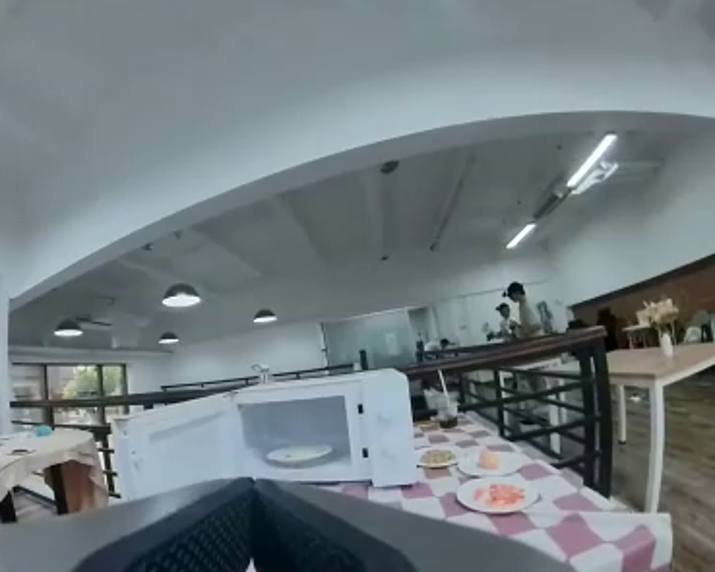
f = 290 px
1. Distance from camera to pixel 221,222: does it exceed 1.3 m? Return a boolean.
True
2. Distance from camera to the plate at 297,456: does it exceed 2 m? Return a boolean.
False
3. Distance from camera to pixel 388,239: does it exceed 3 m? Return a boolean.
True
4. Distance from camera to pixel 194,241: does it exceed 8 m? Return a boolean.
False
